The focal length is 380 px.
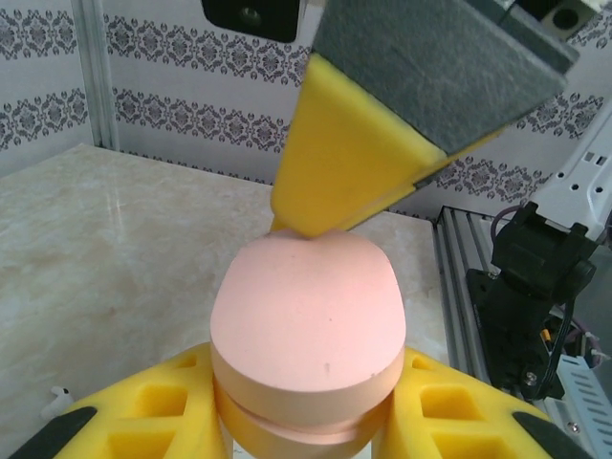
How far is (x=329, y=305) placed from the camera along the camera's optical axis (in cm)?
7.5

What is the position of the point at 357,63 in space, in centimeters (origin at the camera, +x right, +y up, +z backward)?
(1.1, 3.4, -7.4)

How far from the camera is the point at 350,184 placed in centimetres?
8.3

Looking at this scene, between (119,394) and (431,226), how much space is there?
64.8 cm

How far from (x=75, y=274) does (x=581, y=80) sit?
30.46 inches

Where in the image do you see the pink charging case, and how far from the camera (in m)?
(306, 316), 0.072 m

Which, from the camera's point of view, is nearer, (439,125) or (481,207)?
(439,125)

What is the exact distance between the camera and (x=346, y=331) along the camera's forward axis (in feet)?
0.23

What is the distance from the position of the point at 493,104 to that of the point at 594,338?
521 millimetres

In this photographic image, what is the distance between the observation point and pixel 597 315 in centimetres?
50.6

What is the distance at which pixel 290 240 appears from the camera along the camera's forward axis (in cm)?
9.8

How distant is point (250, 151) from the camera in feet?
2.53

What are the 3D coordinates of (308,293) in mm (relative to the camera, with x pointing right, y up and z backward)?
(2, -12, -78)

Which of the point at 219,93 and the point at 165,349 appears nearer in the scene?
the point at 165,349

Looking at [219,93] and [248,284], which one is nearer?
[248,284]

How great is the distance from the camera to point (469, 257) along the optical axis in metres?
0.58

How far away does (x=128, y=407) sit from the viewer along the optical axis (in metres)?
0.06

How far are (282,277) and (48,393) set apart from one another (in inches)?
13.15
